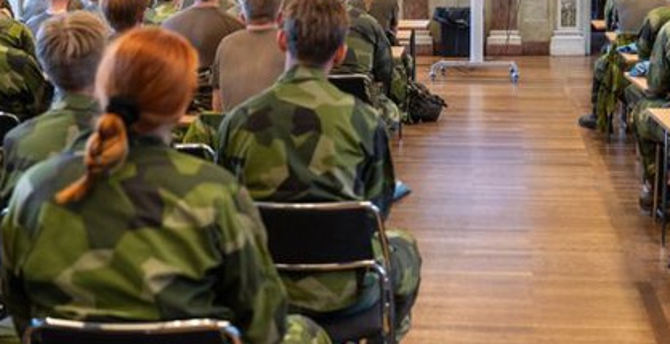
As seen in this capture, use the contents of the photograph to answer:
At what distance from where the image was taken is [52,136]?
3268mm

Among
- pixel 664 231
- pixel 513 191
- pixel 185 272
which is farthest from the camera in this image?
pixel 513 191

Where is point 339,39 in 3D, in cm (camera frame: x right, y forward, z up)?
(1, 355, 36)

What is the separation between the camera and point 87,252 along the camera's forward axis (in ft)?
7.72

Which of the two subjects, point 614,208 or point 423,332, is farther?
point 614,208

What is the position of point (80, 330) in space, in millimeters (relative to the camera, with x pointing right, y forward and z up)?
(-435, 2302, -272)

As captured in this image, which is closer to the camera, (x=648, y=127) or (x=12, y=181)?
(x=12, y=181)

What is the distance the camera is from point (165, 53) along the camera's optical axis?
2.41 m

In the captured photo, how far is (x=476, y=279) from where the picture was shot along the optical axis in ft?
18.4

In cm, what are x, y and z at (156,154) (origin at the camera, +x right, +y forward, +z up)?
(-32, 239, 3)

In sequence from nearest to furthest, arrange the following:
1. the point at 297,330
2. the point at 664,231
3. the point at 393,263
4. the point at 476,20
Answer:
the point at 297,330, the point at 393,263, the point at 664,231, the point at 476,20

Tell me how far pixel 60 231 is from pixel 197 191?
25cm

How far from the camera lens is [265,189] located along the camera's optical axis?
10.9ft

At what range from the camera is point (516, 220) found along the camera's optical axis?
6.71 meters

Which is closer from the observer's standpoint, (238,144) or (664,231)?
(238,144)

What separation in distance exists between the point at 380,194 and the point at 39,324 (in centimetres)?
134

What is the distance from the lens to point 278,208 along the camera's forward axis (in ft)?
10.4

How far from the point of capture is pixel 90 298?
2.36m

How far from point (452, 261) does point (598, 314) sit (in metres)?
0.96

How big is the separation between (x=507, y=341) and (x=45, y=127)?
2.11 metres

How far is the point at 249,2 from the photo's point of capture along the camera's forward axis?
5.20 metres

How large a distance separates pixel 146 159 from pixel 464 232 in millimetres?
4197

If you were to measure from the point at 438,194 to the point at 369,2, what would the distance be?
8.35ft
